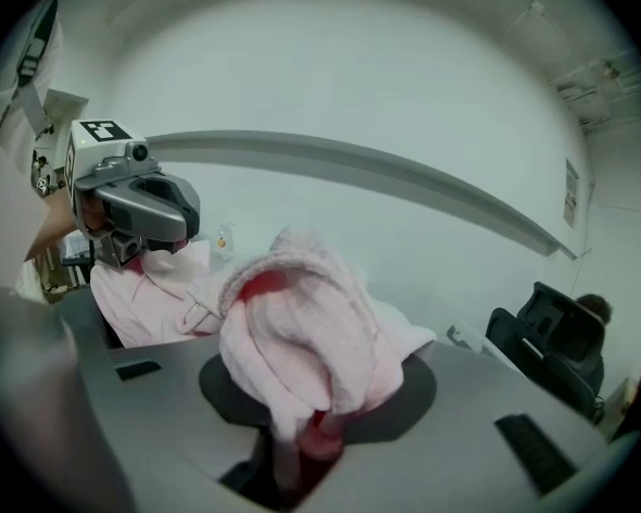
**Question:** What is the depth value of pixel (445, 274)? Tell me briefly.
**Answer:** It's 86.0 cm away.

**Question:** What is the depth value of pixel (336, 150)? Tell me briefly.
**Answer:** It's 71.0 cm away.

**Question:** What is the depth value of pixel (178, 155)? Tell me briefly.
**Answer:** It's 78.1 cm away.

